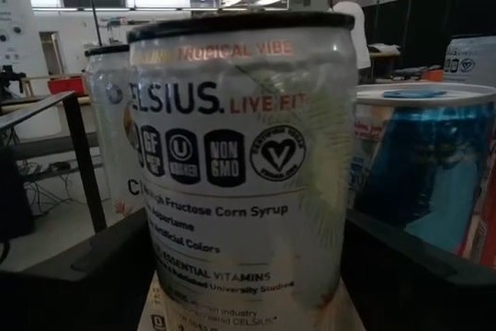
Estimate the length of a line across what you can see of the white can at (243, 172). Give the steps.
Actual span ≈ 5.2 cm
Edge pixels: (143, 176), (348, 169)
Span in the image = √((348 − 143)² + (176 − 169)²) = 205 px
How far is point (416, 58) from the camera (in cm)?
361.1
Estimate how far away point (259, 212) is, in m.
0.067
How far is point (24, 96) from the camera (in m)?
2.204
